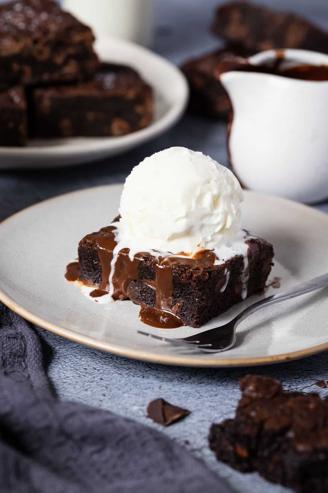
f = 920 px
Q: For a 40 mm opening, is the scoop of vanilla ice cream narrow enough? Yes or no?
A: No.
